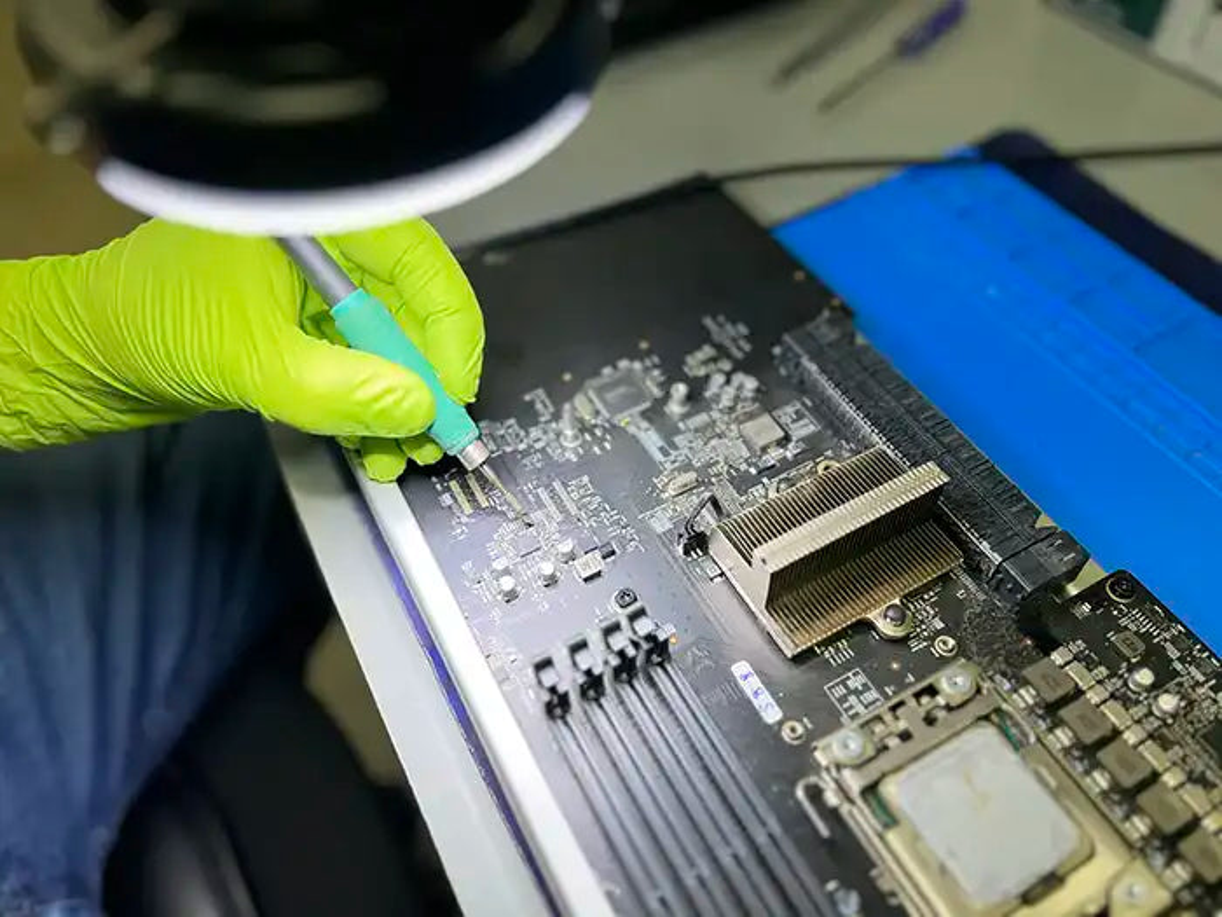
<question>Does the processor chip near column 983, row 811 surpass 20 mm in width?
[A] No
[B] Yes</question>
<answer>B</answer>
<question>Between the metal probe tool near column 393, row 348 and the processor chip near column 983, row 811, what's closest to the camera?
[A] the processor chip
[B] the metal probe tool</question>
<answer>A</answer>
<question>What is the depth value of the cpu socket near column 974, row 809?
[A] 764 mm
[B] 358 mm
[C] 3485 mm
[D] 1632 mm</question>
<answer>B</answer>
